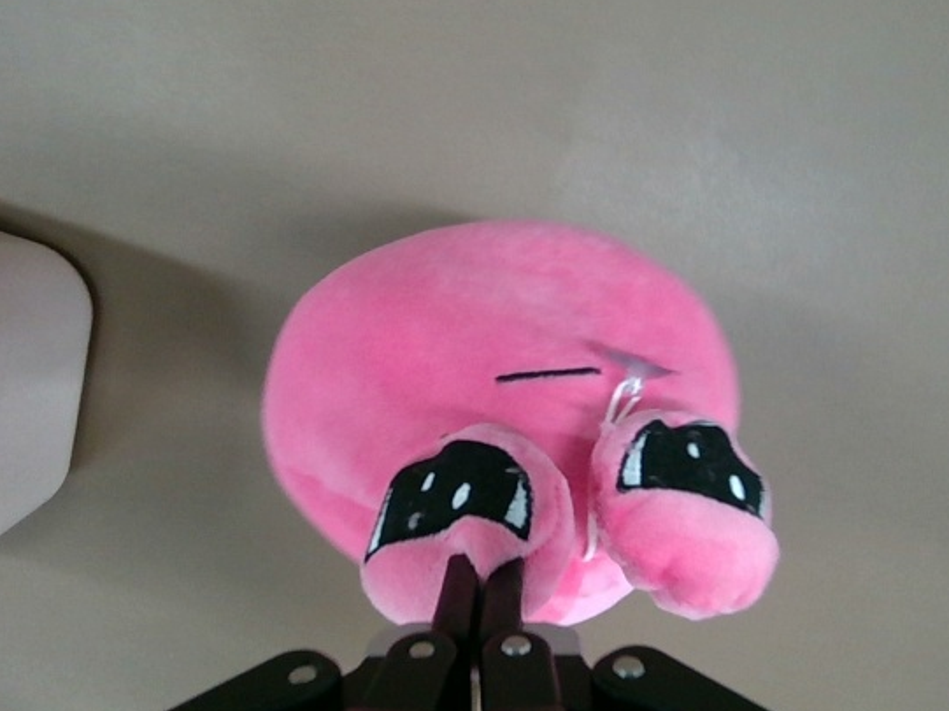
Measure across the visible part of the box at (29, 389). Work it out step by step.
Physical span ≈ 17.8 cm
Edges: (29, 241), (29, 513)
Span in the image = 513 - 241 = 272 px
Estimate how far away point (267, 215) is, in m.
0.451
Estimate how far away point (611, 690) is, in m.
0.105
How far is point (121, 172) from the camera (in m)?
0.448
